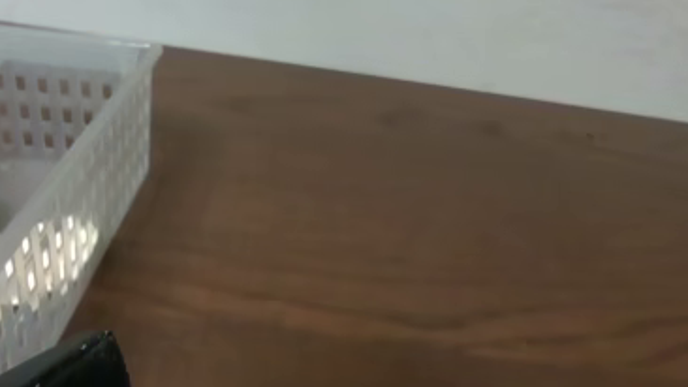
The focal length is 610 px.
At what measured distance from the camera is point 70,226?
0.305m

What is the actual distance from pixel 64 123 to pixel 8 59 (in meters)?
0.050

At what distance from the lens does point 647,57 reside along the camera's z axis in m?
0.569

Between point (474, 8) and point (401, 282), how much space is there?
313 mm

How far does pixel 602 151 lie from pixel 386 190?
8.70 inches

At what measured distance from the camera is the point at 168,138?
0.483 m

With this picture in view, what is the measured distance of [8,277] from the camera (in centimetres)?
24.5

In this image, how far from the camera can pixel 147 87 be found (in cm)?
38.7

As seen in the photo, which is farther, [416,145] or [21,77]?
[416,145]

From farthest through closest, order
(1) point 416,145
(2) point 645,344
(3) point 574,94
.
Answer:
1. (3) point 574,94
2. (1) point 416,145
3. (2) point 645,344

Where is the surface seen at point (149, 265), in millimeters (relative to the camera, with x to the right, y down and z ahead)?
(-111, 41, 367)

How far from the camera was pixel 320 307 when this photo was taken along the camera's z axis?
350mm

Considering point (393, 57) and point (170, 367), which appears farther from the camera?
point (393, 57)

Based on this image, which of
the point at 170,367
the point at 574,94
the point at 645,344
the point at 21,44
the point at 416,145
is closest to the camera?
the point at 170,367

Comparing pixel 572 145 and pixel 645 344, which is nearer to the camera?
pixel 645 344

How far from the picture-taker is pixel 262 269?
371mm

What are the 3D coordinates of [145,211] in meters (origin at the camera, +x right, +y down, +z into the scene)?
(-0.126, 0.011, 0.408)

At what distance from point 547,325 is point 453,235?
0.091 metres

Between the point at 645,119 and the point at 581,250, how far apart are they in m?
0.264

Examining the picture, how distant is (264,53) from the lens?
2.019ft

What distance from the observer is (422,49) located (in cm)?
59.3

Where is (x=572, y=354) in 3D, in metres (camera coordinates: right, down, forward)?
(0.127, 0.089, 0.333)

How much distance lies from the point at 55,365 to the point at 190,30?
562 mm
